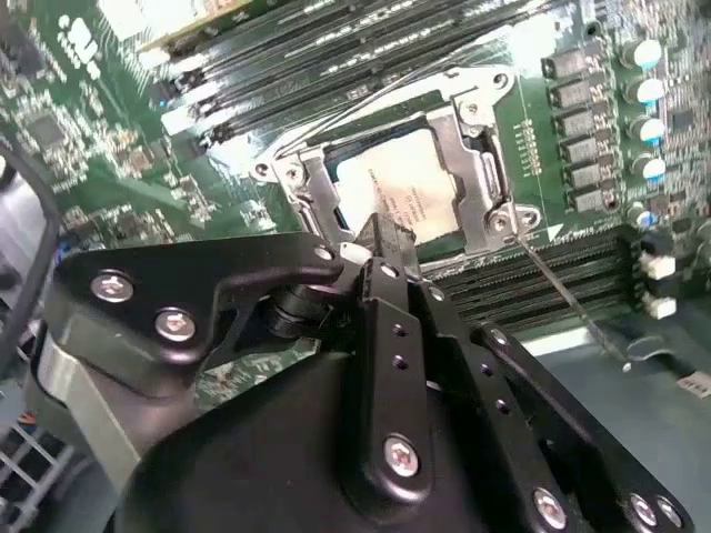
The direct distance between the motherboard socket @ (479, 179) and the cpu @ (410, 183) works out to 2.7 centimetres.
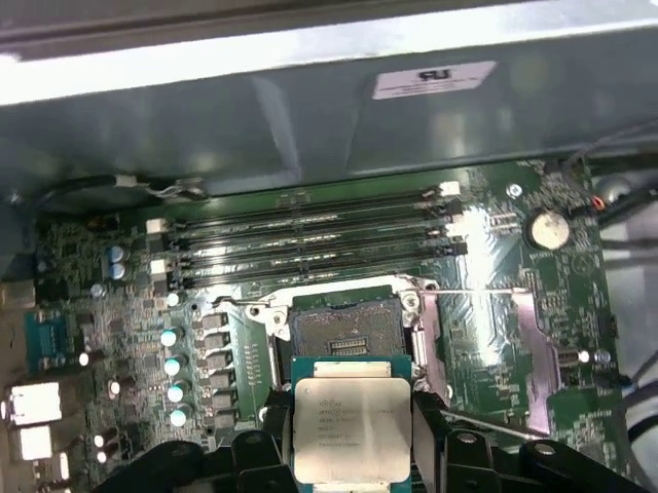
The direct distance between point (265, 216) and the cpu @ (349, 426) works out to 11.5 centimetres.
